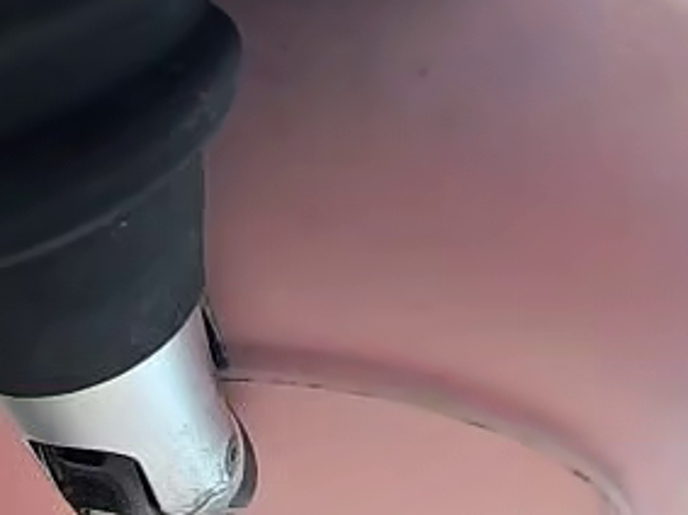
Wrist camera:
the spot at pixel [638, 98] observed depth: 9.3 cm
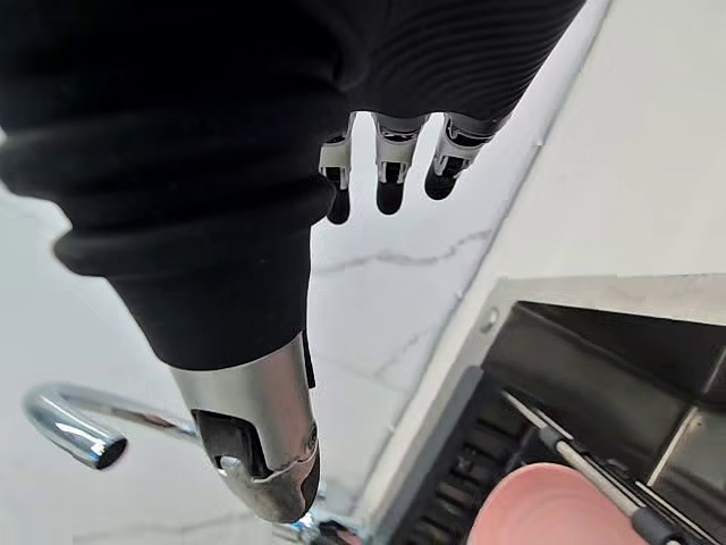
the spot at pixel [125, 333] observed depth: 46.6 cm
